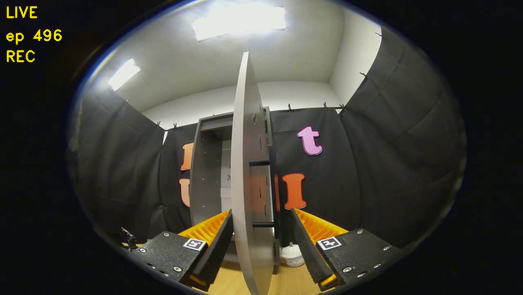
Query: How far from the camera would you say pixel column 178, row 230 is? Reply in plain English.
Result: It's 48.9 cm away.
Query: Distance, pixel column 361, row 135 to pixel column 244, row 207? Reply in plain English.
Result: That's roughly 67.7 cm.
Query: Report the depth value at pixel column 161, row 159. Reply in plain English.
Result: Looks like 64.0 cm.
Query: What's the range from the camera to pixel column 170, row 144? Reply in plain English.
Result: Depth: 67.9 cm.
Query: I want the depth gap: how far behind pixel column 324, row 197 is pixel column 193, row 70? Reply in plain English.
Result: 86.4 cm.
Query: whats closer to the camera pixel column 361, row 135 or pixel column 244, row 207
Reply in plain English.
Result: Pixel column 244, row 207 is nearer the lens.
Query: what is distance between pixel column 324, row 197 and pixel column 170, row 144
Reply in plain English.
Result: Approximately 91.5 cm.
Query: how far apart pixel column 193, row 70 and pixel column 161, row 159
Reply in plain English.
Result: My estimate is 160.1 cm.
